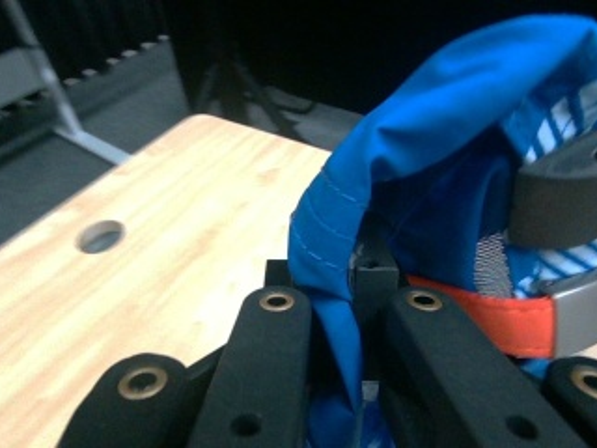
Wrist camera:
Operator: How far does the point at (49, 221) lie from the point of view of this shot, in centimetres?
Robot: around 45.2 cm
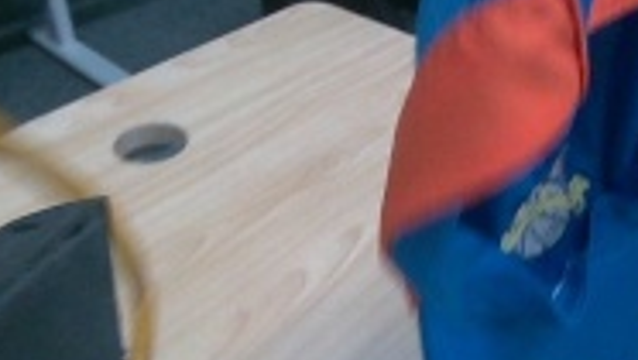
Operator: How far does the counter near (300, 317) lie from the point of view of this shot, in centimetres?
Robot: around 39.1 cm
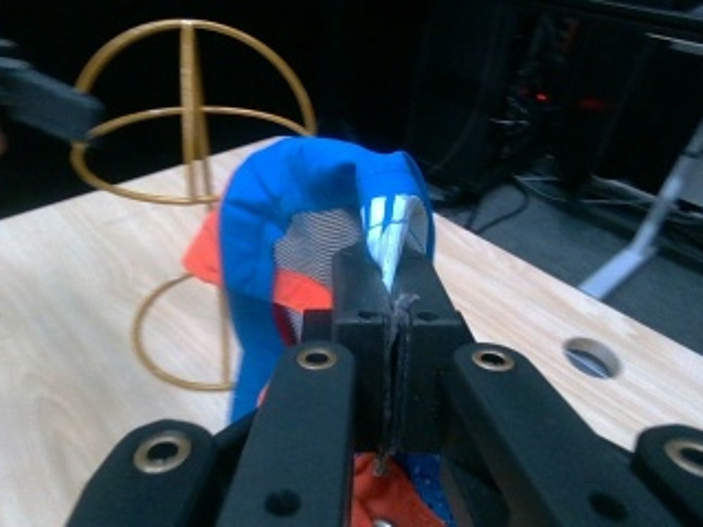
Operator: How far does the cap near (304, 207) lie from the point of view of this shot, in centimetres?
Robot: around 14.9 cm
